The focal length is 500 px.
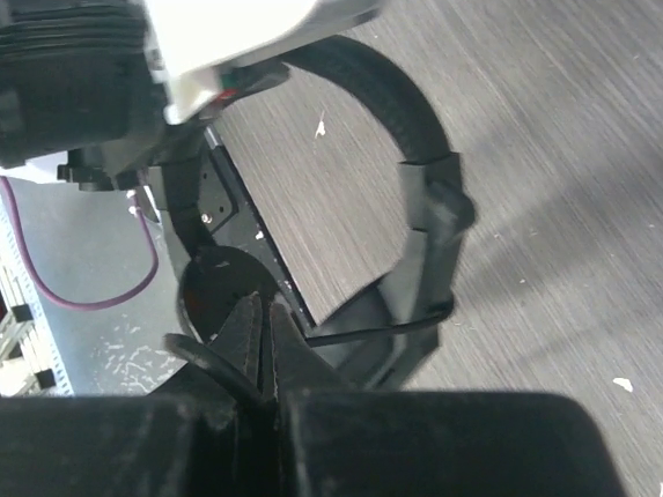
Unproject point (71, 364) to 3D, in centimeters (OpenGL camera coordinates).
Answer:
(-39.1, -17.6, -71.0)

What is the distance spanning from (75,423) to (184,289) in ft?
0.765

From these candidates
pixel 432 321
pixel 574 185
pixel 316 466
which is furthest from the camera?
pixel 574 185

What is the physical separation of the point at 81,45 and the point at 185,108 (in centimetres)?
3.4

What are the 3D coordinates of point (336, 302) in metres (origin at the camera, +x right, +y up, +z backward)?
(0.003, -0.047, -0.437)

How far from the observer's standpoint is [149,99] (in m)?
0.144

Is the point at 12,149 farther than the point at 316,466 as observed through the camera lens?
Yes

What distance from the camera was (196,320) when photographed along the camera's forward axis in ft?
0.830

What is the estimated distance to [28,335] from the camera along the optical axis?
2.540 ft

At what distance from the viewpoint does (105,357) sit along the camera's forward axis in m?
0.650

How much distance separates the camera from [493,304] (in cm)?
36.6

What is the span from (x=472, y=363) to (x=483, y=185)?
0.129 meters

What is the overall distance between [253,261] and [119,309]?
40.9 centimetres

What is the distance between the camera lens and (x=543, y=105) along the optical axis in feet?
1.096

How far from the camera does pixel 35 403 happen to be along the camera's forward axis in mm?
32

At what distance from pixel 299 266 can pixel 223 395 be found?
37.9 cm

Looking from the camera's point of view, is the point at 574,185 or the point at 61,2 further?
the point at 574,185

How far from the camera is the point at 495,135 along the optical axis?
1.154ft

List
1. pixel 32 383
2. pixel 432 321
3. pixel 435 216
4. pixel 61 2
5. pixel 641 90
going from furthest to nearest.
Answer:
pixel 32 383 → pixel 641 90 → pixel 432 321 → pixel 435 216 → pixel 61 2

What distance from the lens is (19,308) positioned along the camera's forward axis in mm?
756

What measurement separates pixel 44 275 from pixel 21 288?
8.7 cm

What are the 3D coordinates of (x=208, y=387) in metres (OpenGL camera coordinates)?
(-0.020, -0.023, -0.081)

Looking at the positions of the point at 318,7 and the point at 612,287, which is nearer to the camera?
the point at 318,7
